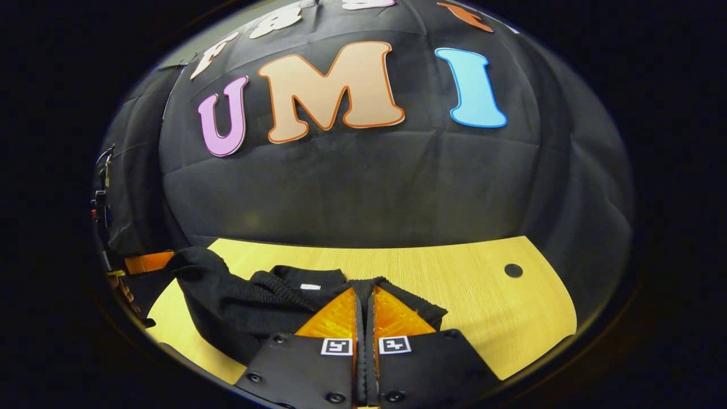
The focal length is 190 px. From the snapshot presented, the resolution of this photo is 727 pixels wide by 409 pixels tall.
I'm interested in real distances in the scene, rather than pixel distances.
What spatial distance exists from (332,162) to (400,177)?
0.571 feet

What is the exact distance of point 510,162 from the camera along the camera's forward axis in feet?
1.166

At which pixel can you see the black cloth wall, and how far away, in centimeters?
(363, 187), 46.9 centimeters

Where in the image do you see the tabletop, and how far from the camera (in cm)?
(513, 270), 30.4 cm

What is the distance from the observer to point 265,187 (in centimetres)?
50.5

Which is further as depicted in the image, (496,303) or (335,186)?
(335,186)

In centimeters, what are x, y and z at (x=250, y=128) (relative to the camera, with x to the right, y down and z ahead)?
(-31.8, -31.1, 41.3)

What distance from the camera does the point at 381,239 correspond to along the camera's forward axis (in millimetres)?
531

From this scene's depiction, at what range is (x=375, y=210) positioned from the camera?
0.493m

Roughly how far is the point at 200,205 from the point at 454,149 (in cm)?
92.8

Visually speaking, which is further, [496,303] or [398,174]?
[398,174]

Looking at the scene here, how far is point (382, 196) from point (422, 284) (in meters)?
0.262

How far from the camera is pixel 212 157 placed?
1.549ft

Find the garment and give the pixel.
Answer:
(238,307)

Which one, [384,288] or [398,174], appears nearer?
[384,288]

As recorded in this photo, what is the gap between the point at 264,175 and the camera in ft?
1.596

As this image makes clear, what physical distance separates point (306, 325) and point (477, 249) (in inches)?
17.78

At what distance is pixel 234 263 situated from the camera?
0.452 meters

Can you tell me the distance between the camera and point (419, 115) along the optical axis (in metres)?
0.358

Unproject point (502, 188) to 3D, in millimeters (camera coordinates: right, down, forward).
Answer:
(392, -106, 396)
